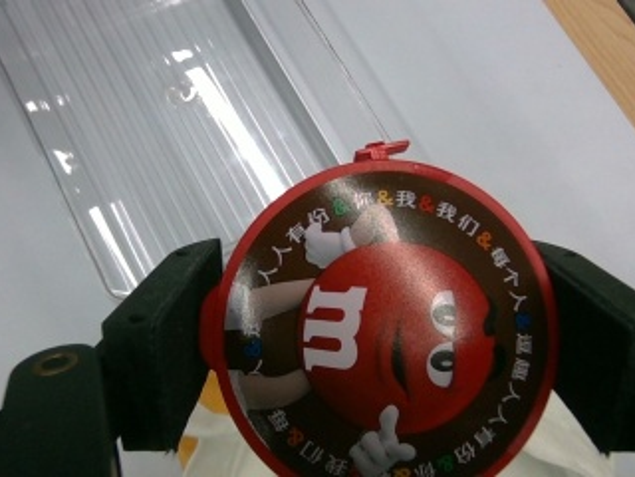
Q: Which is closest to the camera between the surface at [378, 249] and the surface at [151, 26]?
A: the surface at [378, 249]
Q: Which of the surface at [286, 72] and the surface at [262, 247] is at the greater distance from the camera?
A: the surface at [286, 72]
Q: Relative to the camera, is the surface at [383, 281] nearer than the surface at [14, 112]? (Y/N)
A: Y
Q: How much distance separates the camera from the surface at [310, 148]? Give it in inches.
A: 11.8 inches
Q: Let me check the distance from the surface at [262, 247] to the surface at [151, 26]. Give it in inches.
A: 11.9 inches
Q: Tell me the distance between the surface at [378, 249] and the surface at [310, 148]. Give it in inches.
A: 9.5 inches
